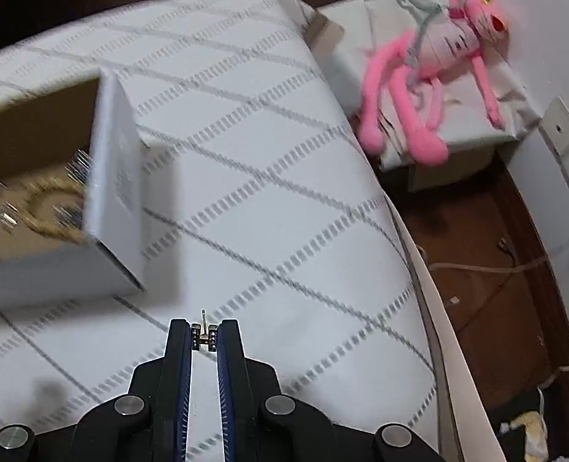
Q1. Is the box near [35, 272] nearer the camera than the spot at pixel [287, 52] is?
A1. yes

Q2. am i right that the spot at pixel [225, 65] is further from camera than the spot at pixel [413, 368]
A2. yes

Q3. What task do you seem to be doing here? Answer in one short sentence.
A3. I seem to be handling a tiny item held between my gripper's fingertips, perhaps to put it in or take it from the nearby box.

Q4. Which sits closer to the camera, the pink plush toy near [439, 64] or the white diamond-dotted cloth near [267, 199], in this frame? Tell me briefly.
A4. Should be the white diamond-dotted cloth.

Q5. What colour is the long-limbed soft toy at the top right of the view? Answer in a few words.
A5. Mostly pink.

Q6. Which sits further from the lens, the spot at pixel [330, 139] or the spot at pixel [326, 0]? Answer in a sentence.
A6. The spot at pixel [326, 0] is further.

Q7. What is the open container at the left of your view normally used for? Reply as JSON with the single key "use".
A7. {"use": "holding or storing small items"}

